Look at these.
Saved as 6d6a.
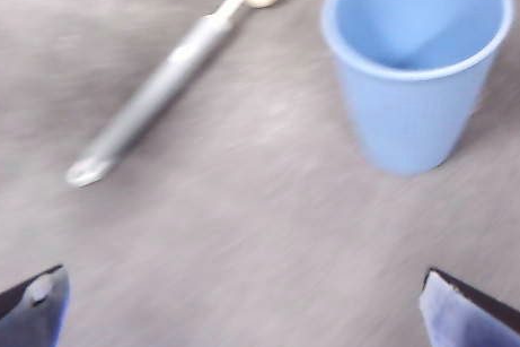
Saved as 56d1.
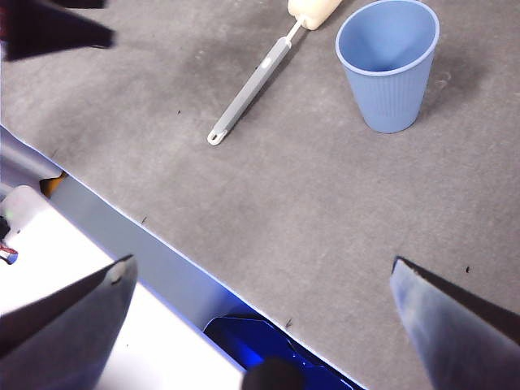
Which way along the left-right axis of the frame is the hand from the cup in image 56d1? Left
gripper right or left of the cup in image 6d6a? Left
